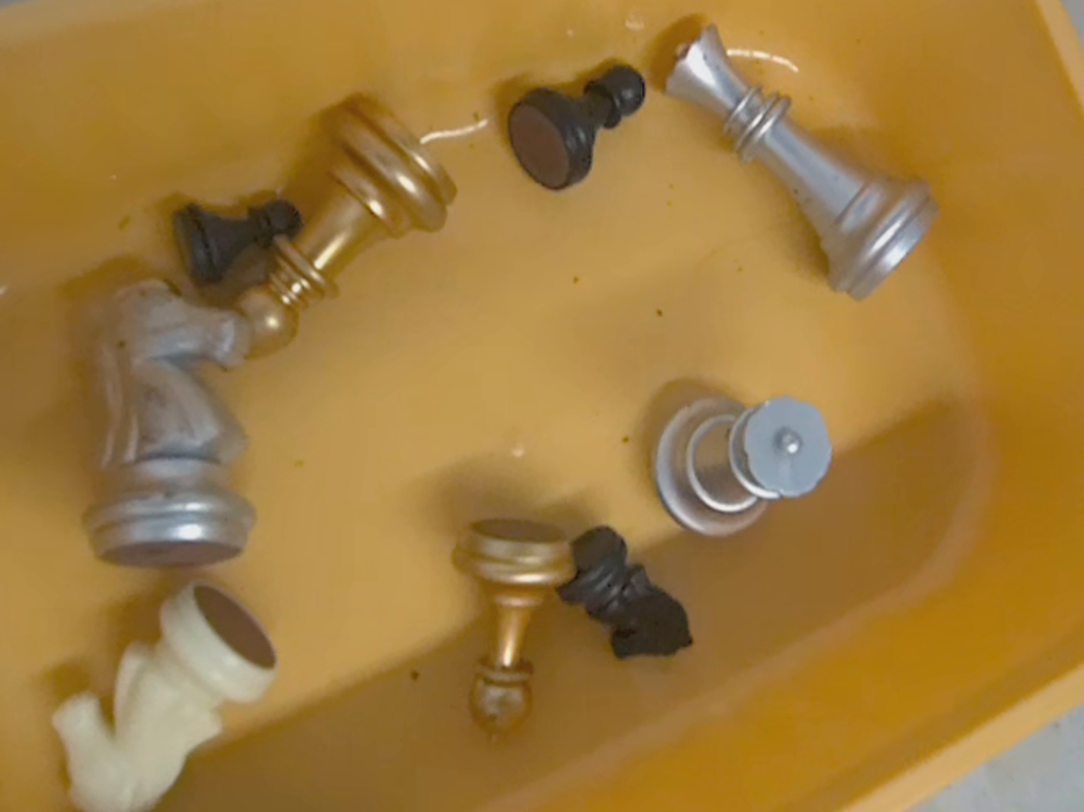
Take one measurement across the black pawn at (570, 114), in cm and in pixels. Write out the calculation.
True size ≈ 3.0 cm
Edge pixels: (526, 171), (608, 66)
Size in the image = √((608 - 526)² + (171 - 66)²) = 133 px
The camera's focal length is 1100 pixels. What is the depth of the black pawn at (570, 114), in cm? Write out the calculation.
Distance = focal length × true size / size in the image = 1100 × 3.0 / 133 = 24.8 cm
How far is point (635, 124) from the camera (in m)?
0.26
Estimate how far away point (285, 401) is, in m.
0.23
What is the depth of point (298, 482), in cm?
22.5
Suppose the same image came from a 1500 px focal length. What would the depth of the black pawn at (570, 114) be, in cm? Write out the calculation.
Distance = focal length × true size / size in the image = 1500 × 3.0 / 133 = 33.8 cm
